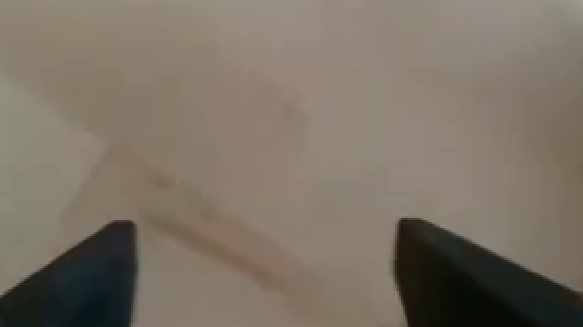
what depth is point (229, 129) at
About 236 mm
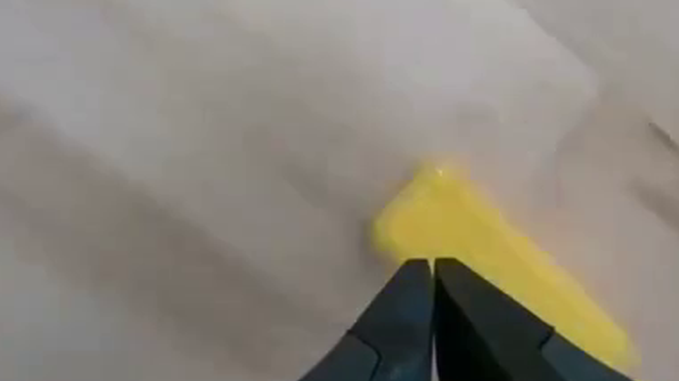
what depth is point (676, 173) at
About 148 mm
